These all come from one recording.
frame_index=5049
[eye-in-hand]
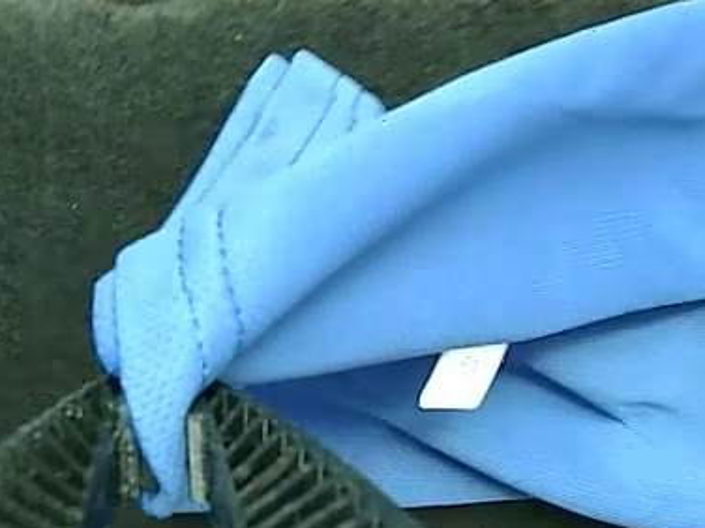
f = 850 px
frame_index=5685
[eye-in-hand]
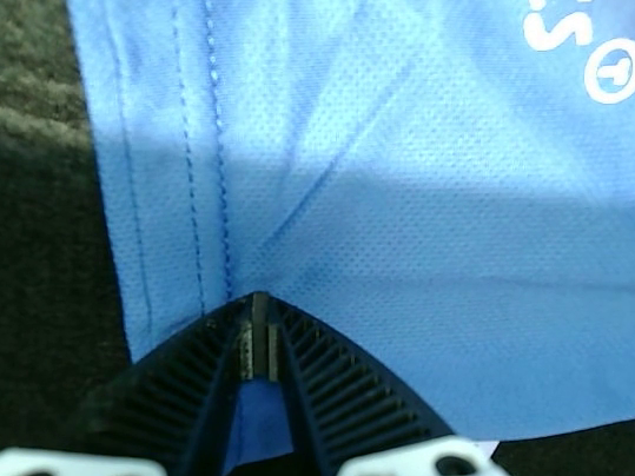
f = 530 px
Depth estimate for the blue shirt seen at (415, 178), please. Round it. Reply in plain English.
13 centimetres, roughly.
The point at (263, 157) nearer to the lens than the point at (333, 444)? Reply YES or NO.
NO
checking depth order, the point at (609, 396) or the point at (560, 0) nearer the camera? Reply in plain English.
the point at (560, 0)
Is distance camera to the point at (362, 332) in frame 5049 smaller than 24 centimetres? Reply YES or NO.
YES
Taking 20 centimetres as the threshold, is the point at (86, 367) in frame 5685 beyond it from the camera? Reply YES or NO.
NO
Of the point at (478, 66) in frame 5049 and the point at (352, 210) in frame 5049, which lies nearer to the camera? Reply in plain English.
The nearer one is the point at (352, 210) in frame 5049.
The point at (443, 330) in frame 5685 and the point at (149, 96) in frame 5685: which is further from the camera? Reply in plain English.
The point at (443, 330) in frame 5685, it's more distant.
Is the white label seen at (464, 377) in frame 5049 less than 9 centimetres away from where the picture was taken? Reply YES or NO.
NO
